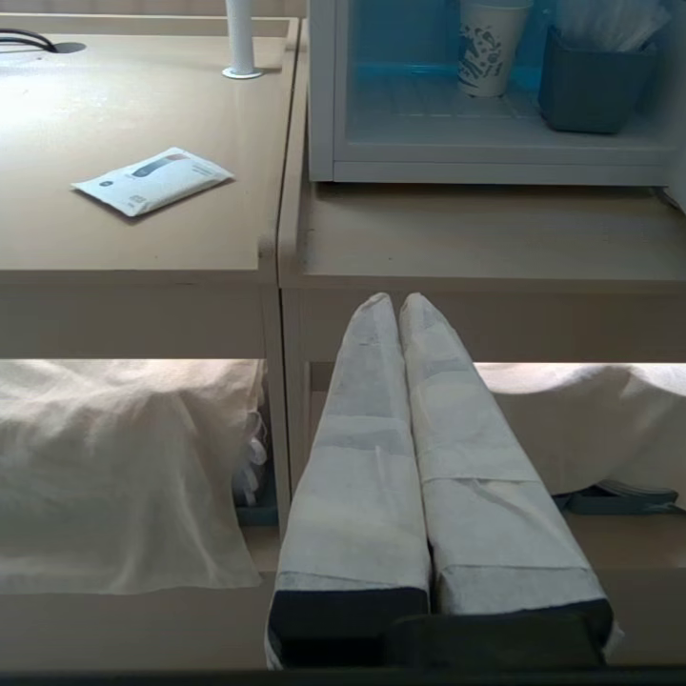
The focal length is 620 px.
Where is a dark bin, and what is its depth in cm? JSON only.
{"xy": [595, 82], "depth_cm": 56.2}
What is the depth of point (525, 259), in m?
0.534
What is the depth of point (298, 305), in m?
0.537
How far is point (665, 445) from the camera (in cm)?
81.2
